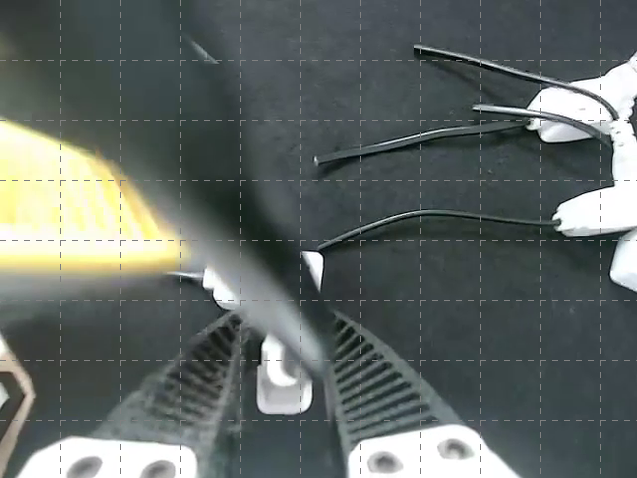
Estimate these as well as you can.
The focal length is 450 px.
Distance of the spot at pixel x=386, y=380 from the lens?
In camera coordinates, the spot at pixel x=386, y=380 has a depth of 0.091 meters.
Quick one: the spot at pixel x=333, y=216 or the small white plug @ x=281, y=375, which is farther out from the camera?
Of the small white plug @ x=281, y=375 and the spot at pixel x=333, y=216, the more distant from the viewpoint is the spot at pixel x=333, y=216.
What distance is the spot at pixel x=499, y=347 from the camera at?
The distance from the camera to the spot at pixel x=499, y=347 is 0.220 meters.
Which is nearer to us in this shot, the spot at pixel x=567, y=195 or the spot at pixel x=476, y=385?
Of the spot at pixel x=567, y=195 and the spot at pixel x=476, y=385, nearest the camera position is the spot at pixel x=476, y=385.
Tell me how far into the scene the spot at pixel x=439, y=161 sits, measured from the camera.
The spot at pixel x=439, y=161 has a depth from the camera of 0.251 meters.
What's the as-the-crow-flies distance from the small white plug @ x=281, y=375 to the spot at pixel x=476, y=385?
The distance separating the small white plug @ x=281, y=375 and the spot at pixel x=476, y=385 is roughly 0.134 meters.
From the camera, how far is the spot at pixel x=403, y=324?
The photo places the spot at pixel x=403, y=324 at a depth of 0.221 meters.
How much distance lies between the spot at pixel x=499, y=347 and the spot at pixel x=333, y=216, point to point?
The spot at pixel x=499, y=347 and the spot at pixel x=333, y=216 sit about 0.103 meters from each other.
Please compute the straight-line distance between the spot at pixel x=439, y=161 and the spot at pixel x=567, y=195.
The spot at pixel x=439, y=161 and the spot at pixel x=567, y=195 sit about 0.072 meters from each other.
